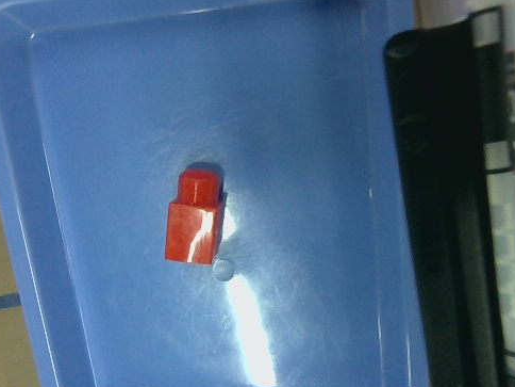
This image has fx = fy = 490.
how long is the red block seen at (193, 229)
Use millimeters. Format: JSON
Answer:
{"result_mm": 59}
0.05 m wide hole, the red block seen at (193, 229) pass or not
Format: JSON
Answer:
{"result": true}
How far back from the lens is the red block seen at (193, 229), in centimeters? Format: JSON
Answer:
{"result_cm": 30.7}
